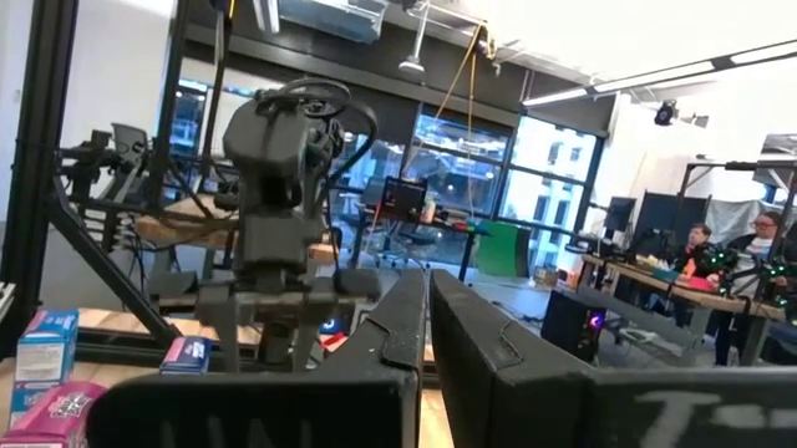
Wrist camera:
Give the along-axis distance from the fingertip plane to the blue cereal box at <187, 360>.
A) 0.074 m
B) 0.262 m
C) 0.139 m
=> B
Give the along-axis distance from the fingertip plane to the pink Raisin Bran cereal box at <51, 427>.
A) 0.057 m
B) 0.133 m
C) 0.205 m
D) 0.087 m
=> B
Robot, how far up or down in your own frame do you need to shift to line up with the blue cereal box at <187, 360>?
A) 0.241 m down
B) 0.241 m up
=> A
Tell me whether the pink Raisin Bran cereal box at <51, 427> is above or below the gripper axis in the wrist view, and how far.
A) 0.197 m up
B) 0.197 m down
=> B
gripper to the blue cereal box at <187, 360>: go left or go right?
A) right
B) left
=> B
Looking down from my wrist, is the pink Raisin Bran cereal box at <51, 427> off to my left?
A) Yes
B) No
=> A
